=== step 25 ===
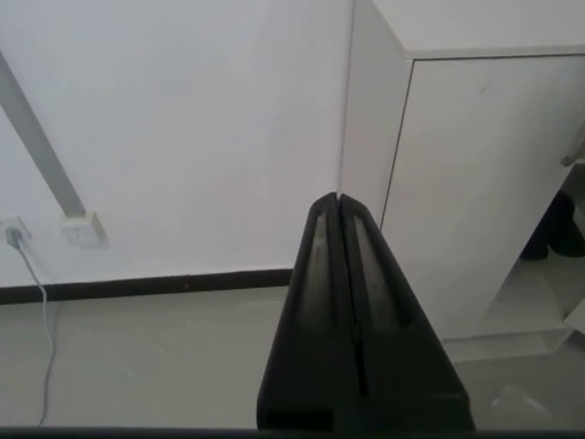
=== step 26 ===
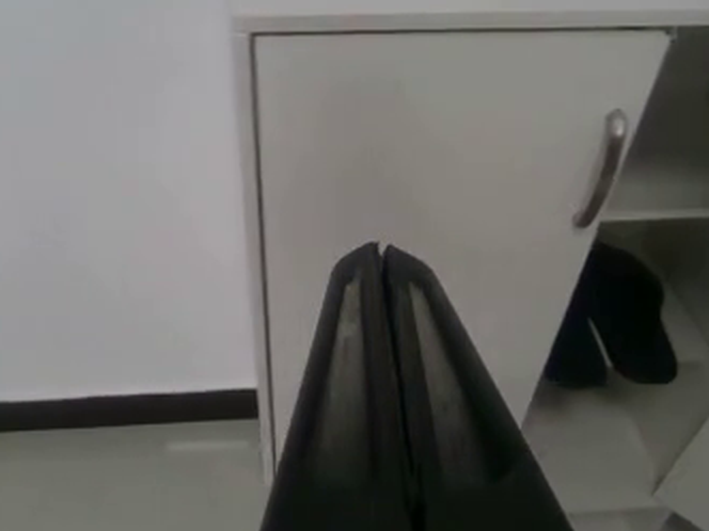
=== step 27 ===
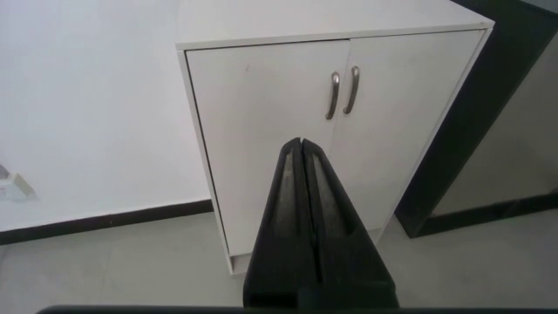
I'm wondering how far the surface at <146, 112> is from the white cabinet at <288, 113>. About 44.1 cm.
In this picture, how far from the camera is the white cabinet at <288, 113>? The white cabinet at <288, 113> sits about 48.6 cm away.
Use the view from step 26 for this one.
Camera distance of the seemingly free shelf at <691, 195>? About 63.9 cm.
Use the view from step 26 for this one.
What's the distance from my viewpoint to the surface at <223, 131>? Approximately 72.5 cm.
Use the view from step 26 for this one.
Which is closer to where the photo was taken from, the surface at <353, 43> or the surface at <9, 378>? That's the surface at <353, 43>.
